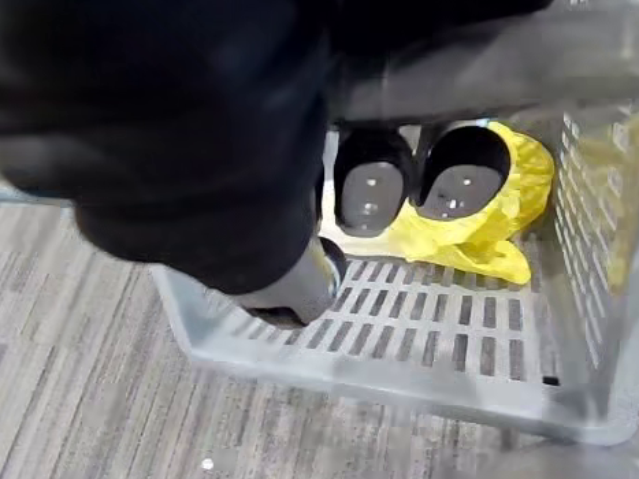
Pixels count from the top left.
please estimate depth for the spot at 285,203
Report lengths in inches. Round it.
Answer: It's 3 inches away.
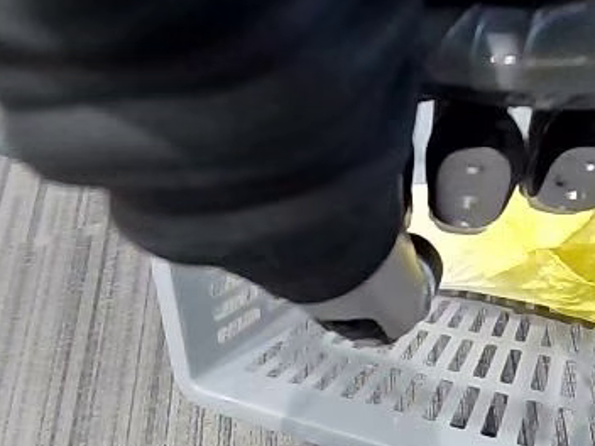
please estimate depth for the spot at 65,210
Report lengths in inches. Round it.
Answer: It's 40 inches away.
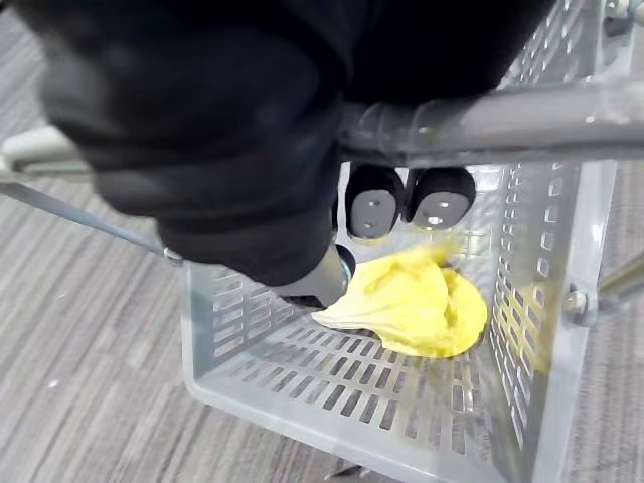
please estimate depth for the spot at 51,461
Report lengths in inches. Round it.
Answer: It's 26 inches away.
